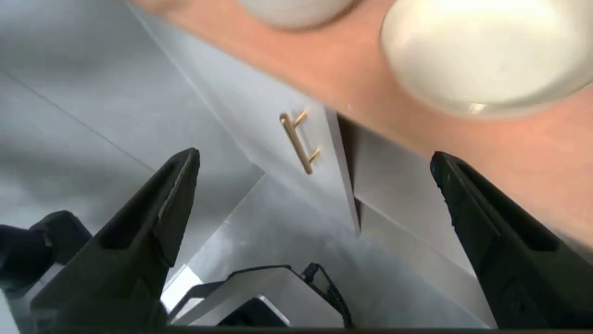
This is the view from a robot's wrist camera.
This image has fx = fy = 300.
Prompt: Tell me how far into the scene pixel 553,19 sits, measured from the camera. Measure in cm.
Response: 24.1 cm

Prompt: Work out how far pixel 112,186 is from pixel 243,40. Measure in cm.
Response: 48.0 cm

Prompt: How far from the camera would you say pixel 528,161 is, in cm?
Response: 21.4 cm

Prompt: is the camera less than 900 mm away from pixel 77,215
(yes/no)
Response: Yes

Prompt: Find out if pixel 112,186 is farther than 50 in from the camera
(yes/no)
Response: No

